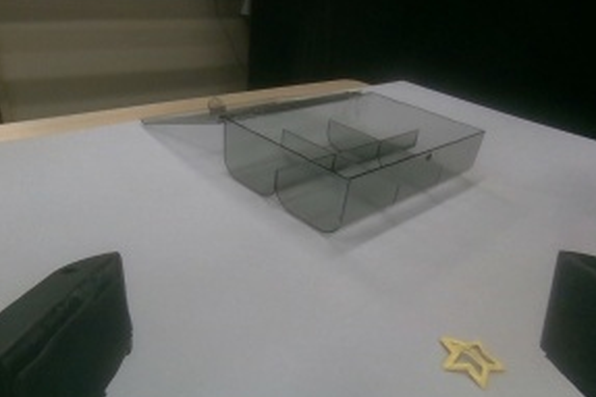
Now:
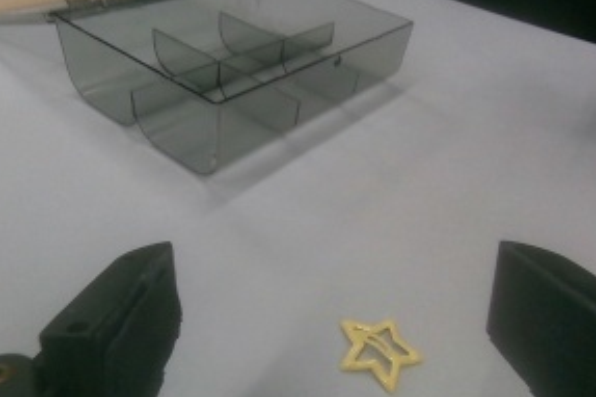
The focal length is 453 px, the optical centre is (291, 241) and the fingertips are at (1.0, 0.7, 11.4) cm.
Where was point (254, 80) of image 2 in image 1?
[363, 167]
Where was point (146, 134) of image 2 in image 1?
[282, 202]
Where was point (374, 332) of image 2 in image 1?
[468, 346]
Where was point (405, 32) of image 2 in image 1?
[478, 138]
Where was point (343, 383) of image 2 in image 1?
[443, 378]
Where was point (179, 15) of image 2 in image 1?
[301, 121]
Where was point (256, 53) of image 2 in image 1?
[358, 150]
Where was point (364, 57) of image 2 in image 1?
[447, 155]
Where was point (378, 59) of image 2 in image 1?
[457, 157]
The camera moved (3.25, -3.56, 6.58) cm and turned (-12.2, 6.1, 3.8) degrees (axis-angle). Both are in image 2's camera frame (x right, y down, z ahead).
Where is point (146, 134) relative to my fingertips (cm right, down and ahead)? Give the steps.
Match in image 1: (282, 202)
Lens distortion: small
With the camera's turn undone = (282, 202) rotated by (12.2, -6.1, -3.8) degrees = (226, 103)
Parallax in x = 226 − 146 = 80 px
Pixels from centre = 226 − 291 = -65 px
Depth = (focal length × move right − pixels from centre × move ahead) / parallax = (453 × 3.25 − (-65) × 6.58) / 80 = (1472.25 − (-427.7)) / 80 = 1899.95 / 80 = 23.7 cm
Right of the camera = (x − centre x) × depth / focal length = (146 − 291) × 23.7 / 453 = -7.6 cm
Down from the camera = (y − centre y) × depth / focal length = (134 − 241) × 23.7 / 453 = -5.6 cm
From the fingertips = (right, down, depth) − fingertips = (-7.6, -5.6, 23.7) − (1.0, 0.7, 11.4) = (-8.6, -6.3, 12.3) cm
Would closing now pinch that exact spot? no
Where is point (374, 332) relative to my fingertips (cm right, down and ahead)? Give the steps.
Match in image 1: (468, 346)
Lens distortion: small
With the camera's turn undone = (468, 346) rotated by (12.2, -6.1, -3.8) degrees = (414, 236)
Parallax in y = 236 − 332 = -96 px
Pixels from centre = 236 − 241 = -5 px
Depth = (focal length × move down − pixels from centre × move ahead) / parallax = (453 × (-3.56) − (-5) × 6.58) / (-96) = (-1612.68 − (-32.9)) / (-96) = -1579.78 / (-96) = 16.5 cm
Right of the camera = (x − centre x) × depth / focal length = (374 − 291) × 16.5 / 453 = 3.0 cm
Down from the camera = (y − centre y) × depth / focal length = (332 − 241) × 16.5 / 453 = 3.3 cm
From the fingertips = (right, down, depth) − fingertips = (3.0, 3.3, 16.5) − (1.0, 0.7, 11.4) = (2.0, 2.6, 5.1) cm
Would closing now pinch that exact spot? no
